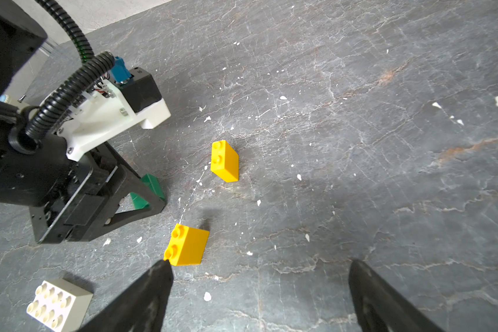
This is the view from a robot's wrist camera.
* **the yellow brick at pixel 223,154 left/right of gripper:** Left
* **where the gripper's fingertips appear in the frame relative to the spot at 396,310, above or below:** Above
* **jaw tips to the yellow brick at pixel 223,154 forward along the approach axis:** 0.121 meters
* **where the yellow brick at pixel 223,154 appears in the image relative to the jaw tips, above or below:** Above
